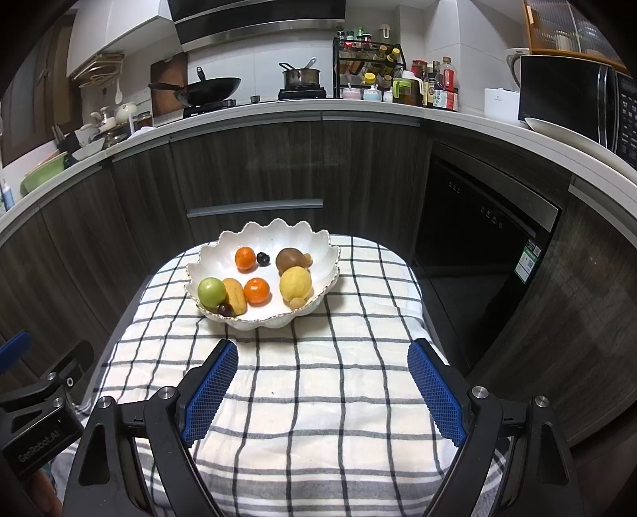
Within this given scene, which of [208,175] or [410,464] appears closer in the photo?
[410,464]

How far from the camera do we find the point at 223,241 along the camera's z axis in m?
0.499

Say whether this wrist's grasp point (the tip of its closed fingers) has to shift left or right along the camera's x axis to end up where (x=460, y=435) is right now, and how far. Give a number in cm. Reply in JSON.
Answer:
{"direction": "right", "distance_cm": 4.3}

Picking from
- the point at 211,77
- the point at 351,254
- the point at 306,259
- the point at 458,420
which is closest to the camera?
the point at 458,420

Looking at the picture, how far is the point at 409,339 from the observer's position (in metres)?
0.365

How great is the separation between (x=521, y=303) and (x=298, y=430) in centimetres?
49.5

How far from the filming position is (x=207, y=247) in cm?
46.9

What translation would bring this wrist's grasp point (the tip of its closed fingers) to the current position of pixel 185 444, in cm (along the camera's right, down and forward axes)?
(-4.2, 1.5, -7.7)

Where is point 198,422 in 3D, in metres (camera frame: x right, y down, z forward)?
(-0.043, 0.052, 0.066)

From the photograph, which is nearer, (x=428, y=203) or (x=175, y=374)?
(x=175, y=374)

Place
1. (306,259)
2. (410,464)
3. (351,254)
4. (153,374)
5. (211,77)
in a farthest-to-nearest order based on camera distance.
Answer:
(211,77) → (351,254) → (306,259) → (153,374) → (410,464)

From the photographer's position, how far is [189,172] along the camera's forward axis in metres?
0.818

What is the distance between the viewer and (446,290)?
0.773m

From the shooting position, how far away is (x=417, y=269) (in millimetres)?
1024

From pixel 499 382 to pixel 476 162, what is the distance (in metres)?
0.569

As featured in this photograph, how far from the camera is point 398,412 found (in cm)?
27.1

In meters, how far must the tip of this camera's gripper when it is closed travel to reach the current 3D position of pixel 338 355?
0.237

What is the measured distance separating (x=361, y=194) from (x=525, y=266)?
0.670 metres

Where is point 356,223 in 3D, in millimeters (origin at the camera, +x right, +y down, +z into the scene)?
(145, -207, 1002)

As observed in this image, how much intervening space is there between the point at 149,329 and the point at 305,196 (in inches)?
28.85

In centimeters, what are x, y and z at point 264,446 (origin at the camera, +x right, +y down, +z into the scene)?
(-7.0, 21.0, 23.8)

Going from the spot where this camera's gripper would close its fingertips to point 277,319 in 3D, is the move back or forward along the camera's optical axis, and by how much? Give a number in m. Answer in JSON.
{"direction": "forward", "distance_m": 0.197}

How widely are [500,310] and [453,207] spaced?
14.02 inches

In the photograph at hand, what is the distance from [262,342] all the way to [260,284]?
0.099 metres

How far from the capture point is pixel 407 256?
43.87 inches

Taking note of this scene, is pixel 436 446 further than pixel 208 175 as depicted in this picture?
No

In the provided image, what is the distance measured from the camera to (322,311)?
41.9 cm
